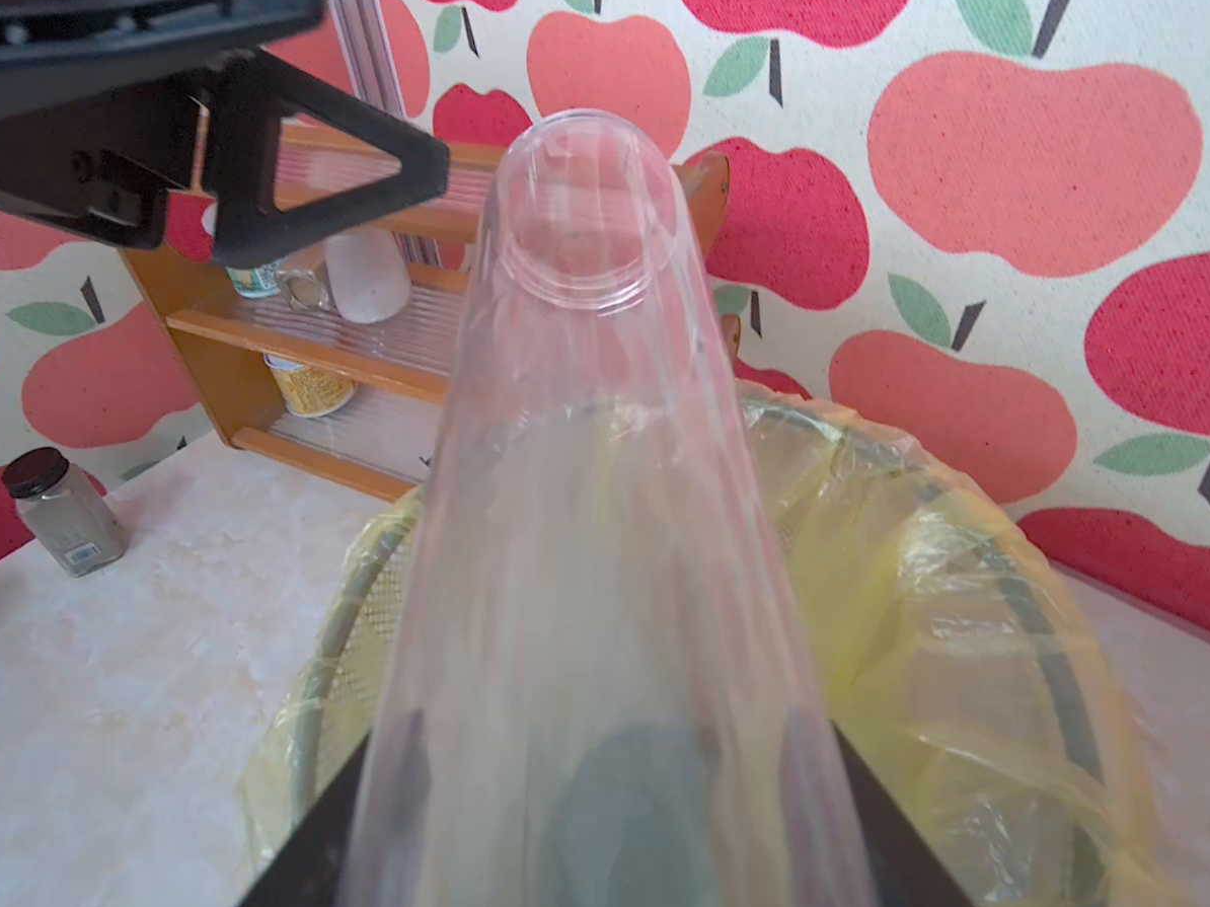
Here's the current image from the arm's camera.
> If you measured the jar at (x=72, y=522) with a tape, what would you get along its longest side?
~0.110 m
> What's the range from the camera to the jar at (x=72, y=522)?
~0.575 m
